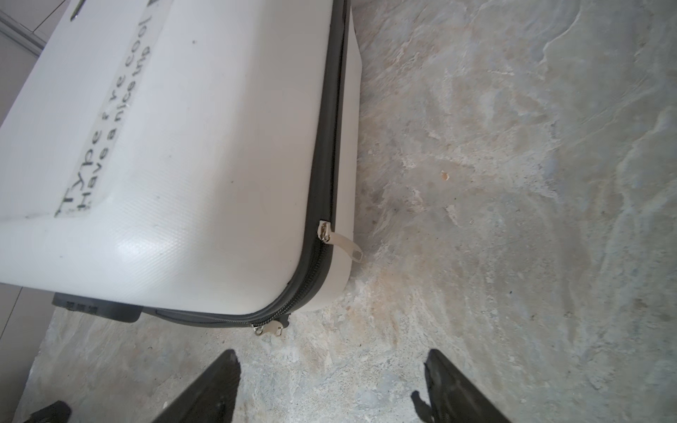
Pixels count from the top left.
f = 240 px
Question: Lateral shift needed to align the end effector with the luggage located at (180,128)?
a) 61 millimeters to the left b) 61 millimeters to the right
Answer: a)

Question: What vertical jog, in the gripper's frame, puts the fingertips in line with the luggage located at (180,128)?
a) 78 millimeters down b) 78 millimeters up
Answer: b)

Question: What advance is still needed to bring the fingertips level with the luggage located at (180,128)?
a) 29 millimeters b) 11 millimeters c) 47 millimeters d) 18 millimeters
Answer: c)

